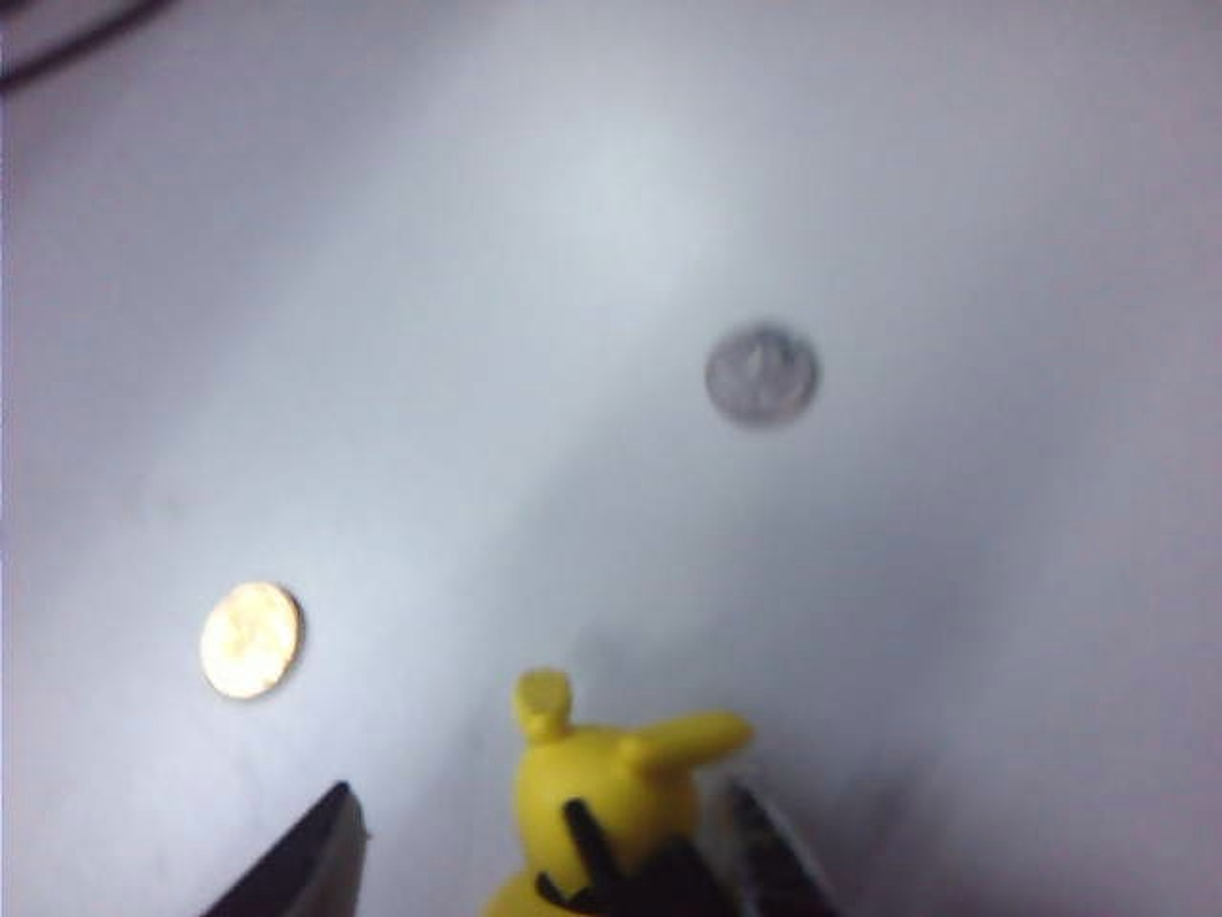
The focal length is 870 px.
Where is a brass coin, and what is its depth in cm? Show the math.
Location: (251, 640)
Opposite edges: (252, 581), (252, 700)
Size in the image = 700 − 581 = 119 px
Actual size ≈ 2.2 cm
Depth = focal length × actual size ÷ size in the image = 870 × 2.2 ÷ 119 = 16.1 cm
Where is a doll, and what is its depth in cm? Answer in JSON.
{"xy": [600, 791], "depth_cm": 10.4}
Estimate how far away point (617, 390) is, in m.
0.16
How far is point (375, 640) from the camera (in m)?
0.15
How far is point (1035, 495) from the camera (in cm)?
12.9
